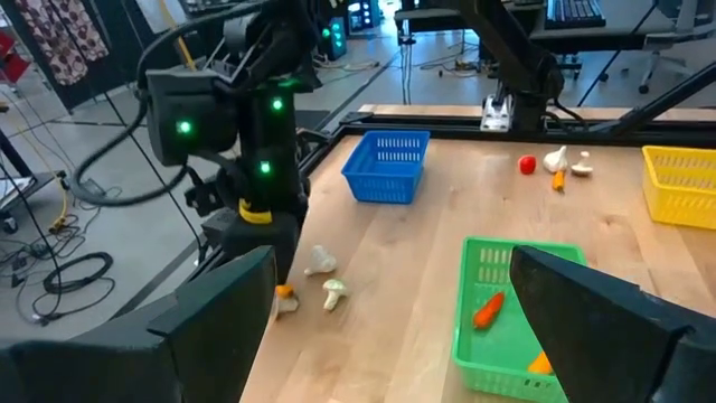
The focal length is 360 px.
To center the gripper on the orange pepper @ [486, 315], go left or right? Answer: Right, judging by the image.
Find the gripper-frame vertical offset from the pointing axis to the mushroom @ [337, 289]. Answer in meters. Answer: It's 0.167 m down.
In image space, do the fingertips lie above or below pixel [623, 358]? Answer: The fingertips appear above pixel [623, 358] in the photo.
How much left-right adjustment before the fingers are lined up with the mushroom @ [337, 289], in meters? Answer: About 0.037 m left, I think.
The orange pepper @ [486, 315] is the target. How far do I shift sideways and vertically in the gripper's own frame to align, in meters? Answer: You'd move 0.113 m right and 0.169 m down.
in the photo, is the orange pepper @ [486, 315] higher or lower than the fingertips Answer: In the photo, the orange pepper @ [486, 315] appears lower than the fingertips.
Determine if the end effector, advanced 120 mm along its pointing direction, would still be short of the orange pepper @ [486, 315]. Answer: yes
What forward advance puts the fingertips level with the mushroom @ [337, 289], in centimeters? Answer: 24.5 cm along the approach axis.
